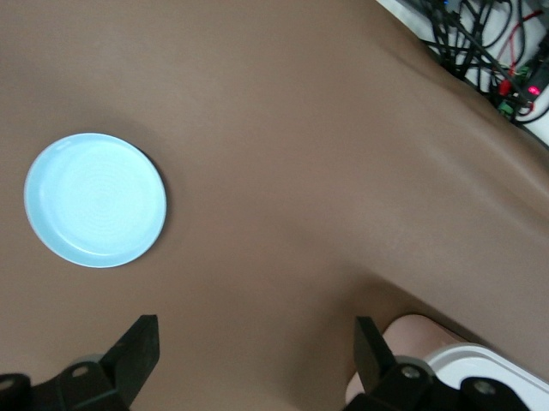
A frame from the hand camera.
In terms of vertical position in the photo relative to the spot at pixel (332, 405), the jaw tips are further up.
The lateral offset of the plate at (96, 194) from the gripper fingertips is 24.3 centimetres to the left.
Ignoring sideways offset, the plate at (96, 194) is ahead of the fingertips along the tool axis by 30.4 centimetres.
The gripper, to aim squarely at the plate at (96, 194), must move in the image up.
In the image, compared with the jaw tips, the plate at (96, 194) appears higher.
